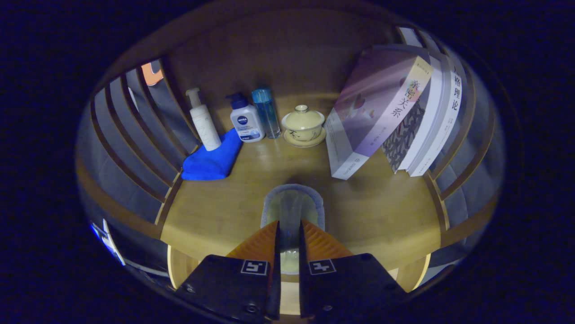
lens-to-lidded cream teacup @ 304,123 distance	253 mm
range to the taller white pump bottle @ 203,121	276 mm
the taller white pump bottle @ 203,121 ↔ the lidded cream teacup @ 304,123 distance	229 mm
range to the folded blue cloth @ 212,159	278 mm
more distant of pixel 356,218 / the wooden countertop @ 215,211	the wooden countertop @ 215,211
